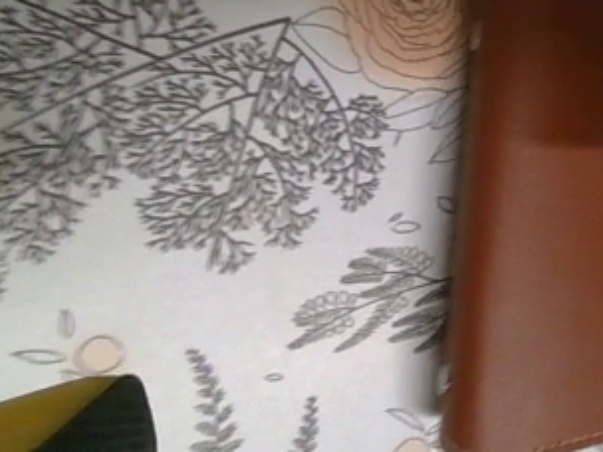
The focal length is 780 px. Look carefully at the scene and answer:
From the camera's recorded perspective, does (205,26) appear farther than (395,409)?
No

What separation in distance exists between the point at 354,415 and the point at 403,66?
0.075 m

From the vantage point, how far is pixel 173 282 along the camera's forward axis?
14.7cm

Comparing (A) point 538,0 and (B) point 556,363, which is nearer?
(A) point 538,0

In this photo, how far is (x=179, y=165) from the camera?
0.462 ft

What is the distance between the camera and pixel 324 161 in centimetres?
15.0

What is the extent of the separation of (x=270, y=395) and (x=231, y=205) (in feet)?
0.134

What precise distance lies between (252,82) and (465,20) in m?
0.045

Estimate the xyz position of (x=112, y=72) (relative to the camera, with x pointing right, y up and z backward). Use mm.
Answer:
(-31, 26, -132)

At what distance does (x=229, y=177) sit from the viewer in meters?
0.145

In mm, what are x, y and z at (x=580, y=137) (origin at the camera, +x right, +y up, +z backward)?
(56, 17, -149)

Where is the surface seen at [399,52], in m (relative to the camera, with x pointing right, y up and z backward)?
(0.019, 0.034, -0.148)

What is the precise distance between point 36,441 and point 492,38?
0.102m

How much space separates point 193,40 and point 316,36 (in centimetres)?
2.2

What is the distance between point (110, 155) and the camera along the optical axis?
137 millimetres

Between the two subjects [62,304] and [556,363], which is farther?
[556,363]

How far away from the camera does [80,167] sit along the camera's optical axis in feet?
0.445

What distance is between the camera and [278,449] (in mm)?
167

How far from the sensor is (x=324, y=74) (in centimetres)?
14.4

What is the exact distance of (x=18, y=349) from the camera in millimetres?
142

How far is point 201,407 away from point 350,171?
5.3cm
